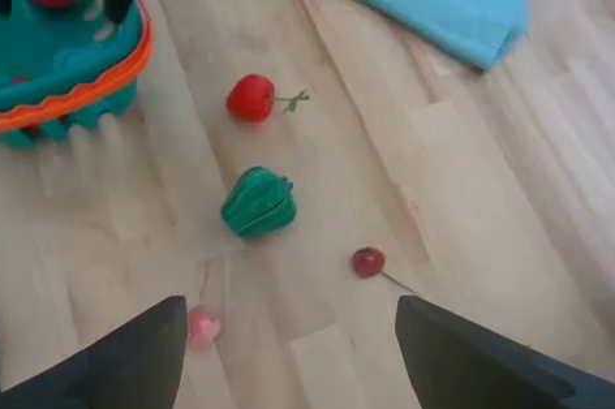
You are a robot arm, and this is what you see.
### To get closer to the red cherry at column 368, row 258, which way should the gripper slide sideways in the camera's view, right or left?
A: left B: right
B

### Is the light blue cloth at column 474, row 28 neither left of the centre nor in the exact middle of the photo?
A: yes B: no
A

